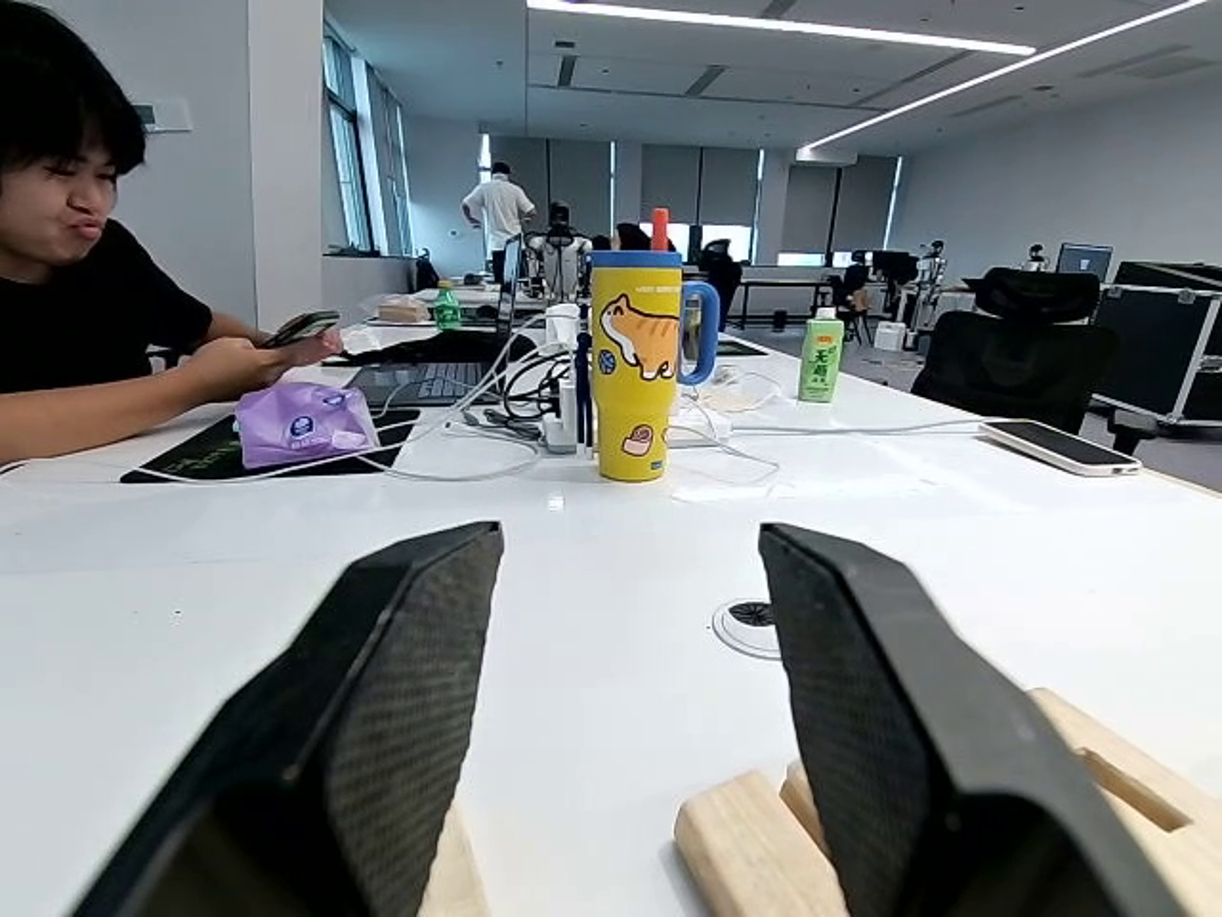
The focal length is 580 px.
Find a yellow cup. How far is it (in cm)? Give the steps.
Location: (642, 291)
Edge pixels: (654, 253), (654, 478)
Size in the image = 478 − 253 = 225 px
Actual size ≈ 20.6 cm
Depth = focal length × actual size / size in the image = 580 × 20.6 / 225 = 53.1 cm
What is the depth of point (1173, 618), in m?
0.352
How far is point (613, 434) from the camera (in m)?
0.560
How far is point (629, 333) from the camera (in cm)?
51.5
